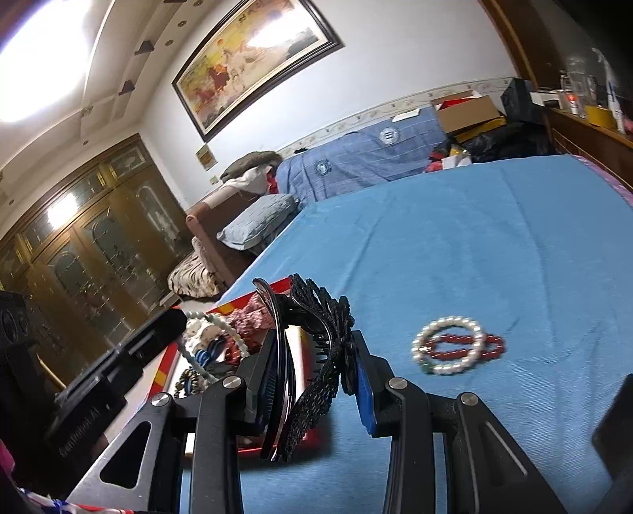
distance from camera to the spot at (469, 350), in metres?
0.180 m
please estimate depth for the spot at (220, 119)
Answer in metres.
2.125 m
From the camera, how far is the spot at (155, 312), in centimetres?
311.0 cm
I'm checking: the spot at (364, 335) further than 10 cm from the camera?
Yes
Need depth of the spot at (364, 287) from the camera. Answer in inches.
13.1 in
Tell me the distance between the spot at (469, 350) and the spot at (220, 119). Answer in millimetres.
2841 mm
